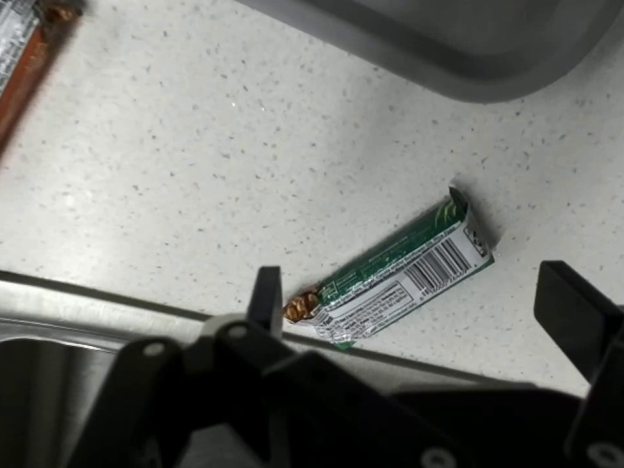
Is the surface at (95, 111) nearer the camera than the surface at (86, 253), or is it the reverse?
A) the surface at (95, 111)
B) the surface at (86, 253)
A
Please report the distance between the lens and the surface at (400, 171).
A) 26.0 centimeters
B) 49.7 centimeters
A
How far is the surface at (290, 116) from me, looking through this camera?
A) 34.2 centimeters
B) 12.1 centimeters
C) 17.1 centimeters
D) 24.2 centimeters
D
What's the as-the-crow-flies distance from the surface at (86, 253) to the surface at (290, 116)?
A) 6.5 centimeters
B) 14.3 centimeters
B
